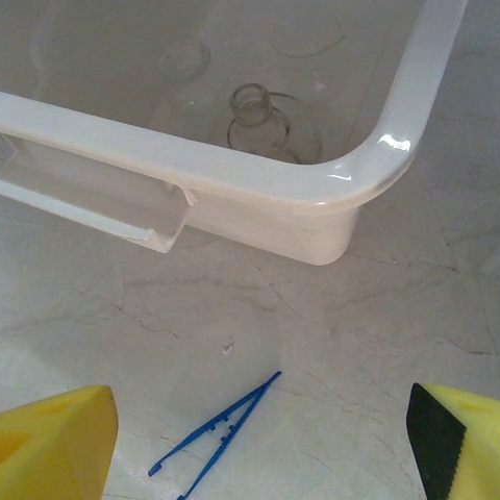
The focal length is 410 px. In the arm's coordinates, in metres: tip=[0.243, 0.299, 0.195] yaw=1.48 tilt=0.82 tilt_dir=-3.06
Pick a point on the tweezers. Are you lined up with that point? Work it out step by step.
Tweezers: pixel (226, 441)
Where the gripper would land if lowered straight down: (311, 402)
Offset right in the image ≈ -0.055 m
Offset up in the image ≈ -0.023 m
Image right, in the arm's axes = (cos(yaw), sin(yaw)) = (cos(1.48), sin(1.48)) = (0.091, 0.996)
Image up, in the arm's axes = (-sin(yaw), cos(yaw)) = (-0.996, 0.091)
Move = offset right × image right + offset up × image up = -0.055 × (0.091, 0.996) + (-0.023) × (-0.996, 0.091) = (0.018, -0.057) m
New position = tip + move = (0.243, 0.299) + (0.018, -0.057) = (0.261, 0.242) m
Distance to move = √(0.018² + (-0.057)²) = 0.060 m
Lined up (within 0.02 m)? 0.060 ≥ 0.02, so no
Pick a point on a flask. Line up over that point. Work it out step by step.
Flask: pixel (258, 119)
Where the gripper would land if lowered straight down: (311, 402)
Offset right in the image ≈ -0.016 m
Offset up in the image ≈ 0.150 m
Image right, in the arm's axes = (cos(yaw), sin(yaw)) = (cos(1.48), sin(1.48)) = (0.091, 0.996)
Image up, in the arm's axes = (-sin(yaw), cos(yaw)) = (-0.996, 0.091)
Move = offset right × image right + offset up × image up = -0.016 × (0.091, 0.996) + 0.150 × (-0.996, 0.091) = (-0.151, -0.002) m
New position = tip + move = (0.243, 0.299) + (-0.151, -0.002) = (0.092, 0.297) m
Distance to move = √((-0.151)² + (-0.002)²) = 0.151 m
Lined up before the move (within 0.02 m)? 0.151 ≥ 0.02, so no
